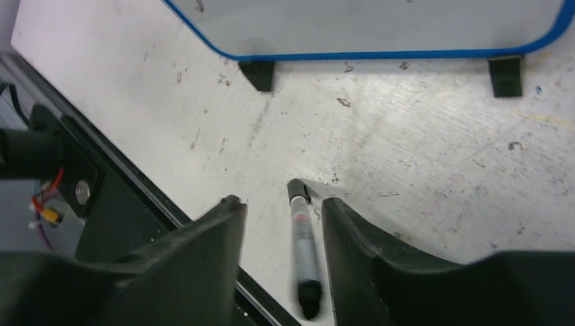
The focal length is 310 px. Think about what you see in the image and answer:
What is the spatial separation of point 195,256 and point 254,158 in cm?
17.8

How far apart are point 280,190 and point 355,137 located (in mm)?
71

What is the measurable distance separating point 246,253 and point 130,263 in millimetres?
197

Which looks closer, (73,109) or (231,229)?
(231,229)

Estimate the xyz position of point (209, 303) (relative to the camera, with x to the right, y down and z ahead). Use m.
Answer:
(-0.022, 0.039, 0.085)

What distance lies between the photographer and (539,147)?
15.7 cm

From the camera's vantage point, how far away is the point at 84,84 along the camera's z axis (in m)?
0.390

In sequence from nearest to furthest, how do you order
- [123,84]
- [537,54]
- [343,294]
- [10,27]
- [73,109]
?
[343,294], [537,54], [123,84], [73,109], [10,27]

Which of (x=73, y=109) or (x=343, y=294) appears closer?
(x=343, y=294)

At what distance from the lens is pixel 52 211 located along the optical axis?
0.400 m

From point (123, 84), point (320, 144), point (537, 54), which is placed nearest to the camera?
point (537, 54)

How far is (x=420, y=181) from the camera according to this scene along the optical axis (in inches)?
7.34

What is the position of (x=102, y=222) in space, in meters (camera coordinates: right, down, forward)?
(-0.220, 0.070, 0.359)

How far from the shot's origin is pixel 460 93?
0.176 m

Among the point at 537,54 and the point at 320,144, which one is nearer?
the point at 537,54

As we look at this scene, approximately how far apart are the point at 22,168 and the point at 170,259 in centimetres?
40.3

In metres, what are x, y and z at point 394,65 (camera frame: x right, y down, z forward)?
(0.069, -0.063, 0.195)

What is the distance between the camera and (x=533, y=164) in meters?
0.158

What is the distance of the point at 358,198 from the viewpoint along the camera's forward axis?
8.10 inches

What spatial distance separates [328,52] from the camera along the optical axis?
196mm

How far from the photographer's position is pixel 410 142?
7.47 inches

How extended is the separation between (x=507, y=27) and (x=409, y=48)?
4.6cm

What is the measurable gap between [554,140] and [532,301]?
0.171m
